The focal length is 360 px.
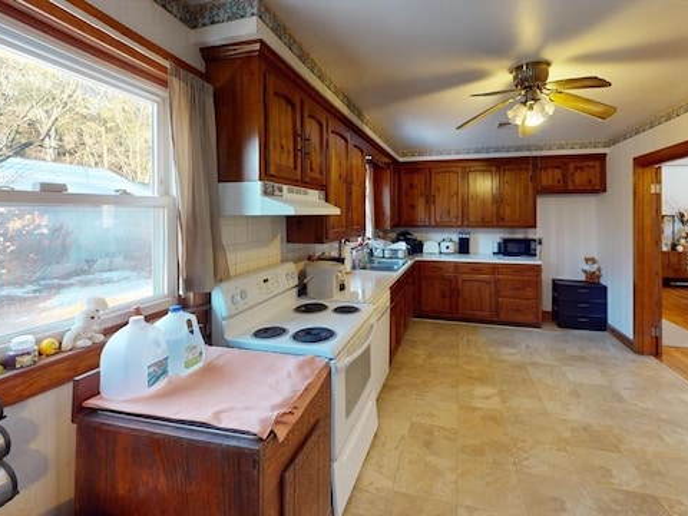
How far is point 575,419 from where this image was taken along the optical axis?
7.73 feet

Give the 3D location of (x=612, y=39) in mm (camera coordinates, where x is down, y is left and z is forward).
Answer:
(-1204, -1486, 1840)

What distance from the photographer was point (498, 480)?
6.08 feet

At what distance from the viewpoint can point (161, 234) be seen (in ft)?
5.62

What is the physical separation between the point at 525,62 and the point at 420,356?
2.67m

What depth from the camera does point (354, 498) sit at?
1.80 metres

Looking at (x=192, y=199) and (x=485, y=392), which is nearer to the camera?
(x=192, y=199)

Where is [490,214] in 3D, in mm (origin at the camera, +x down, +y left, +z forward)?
(-600, -2030, 4708)

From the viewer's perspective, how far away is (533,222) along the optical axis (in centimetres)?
448

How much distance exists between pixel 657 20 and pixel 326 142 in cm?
192

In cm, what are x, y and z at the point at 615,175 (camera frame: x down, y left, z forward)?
(-96, -318, 390)

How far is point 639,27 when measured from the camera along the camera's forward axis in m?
1.72

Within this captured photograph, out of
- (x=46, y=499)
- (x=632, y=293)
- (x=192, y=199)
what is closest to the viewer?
(x=46, y=499)

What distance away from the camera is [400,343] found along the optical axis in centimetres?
371

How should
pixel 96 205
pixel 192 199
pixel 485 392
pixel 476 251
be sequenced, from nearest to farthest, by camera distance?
1. pixel 96 205
2. pixel 192 199
3. pixel 485 392
4. pixel 476 251

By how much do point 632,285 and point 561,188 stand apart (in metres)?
1.48

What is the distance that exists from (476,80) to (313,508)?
266 cm

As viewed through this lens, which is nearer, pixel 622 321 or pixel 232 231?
pixel 232 231

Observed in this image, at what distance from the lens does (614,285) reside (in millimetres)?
3942

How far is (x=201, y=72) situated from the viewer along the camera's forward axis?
5.92ft

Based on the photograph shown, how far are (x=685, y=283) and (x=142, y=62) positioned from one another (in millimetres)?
8933

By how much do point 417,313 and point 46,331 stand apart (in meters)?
4.15
